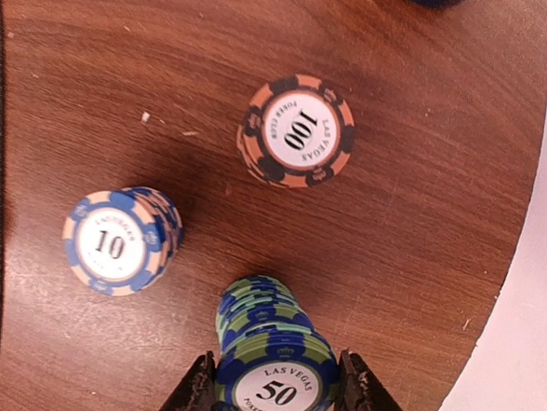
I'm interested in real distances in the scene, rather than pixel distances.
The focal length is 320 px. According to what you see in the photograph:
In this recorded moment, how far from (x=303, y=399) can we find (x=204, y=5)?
174mm

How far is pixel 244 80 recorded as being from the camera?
142 mm

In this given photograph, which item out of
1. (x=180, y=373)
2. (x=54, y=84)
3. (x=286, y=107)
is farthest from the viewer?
(x=180, y=373)

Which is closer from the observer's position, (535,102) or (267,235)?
(267,235)

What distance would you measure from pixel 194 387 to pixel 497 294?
210 mm

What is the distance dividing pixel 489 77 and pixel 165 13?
7.86 inches

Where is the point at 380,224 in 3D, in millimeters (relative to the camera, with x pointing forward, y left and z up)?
(159, -56, -10)

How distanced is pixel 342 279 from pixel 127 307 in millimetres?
112

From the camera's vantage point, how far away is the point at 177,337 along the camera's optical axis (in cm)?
14.9

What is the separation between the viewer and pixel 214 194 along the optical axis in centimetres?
14.5

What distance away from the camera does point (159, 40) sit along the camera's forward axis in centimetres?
13.3

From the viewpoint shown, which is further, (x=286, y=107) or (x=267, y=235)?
(x=267, y=235)

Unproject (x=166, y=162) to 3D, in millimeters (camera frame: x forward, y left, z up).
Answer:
(140, 49, 20)

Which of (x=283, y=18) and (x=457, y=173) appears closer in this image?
(x=283, y=18)

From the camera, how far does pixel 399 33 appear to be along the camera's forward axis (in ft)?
0.493

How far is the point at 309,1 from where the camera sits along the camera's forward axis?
14.1cm

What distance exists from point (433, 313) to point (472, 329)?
0.148ft

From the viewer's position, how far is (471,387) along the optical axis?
0.183 meters

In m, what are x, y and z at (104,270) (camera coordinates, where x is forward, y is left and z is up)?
(0.105, 0.063, -0.024)

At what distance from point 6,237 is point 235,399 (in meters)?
0.148

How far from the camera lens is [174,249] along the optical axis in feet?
0.425

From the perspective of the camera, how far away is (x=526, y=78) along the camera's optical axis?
0.168m

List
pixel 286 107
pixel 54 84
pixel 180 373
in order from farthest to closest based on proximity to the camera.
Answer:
pixel 180 373, pixel 54 84, pixel 286 107
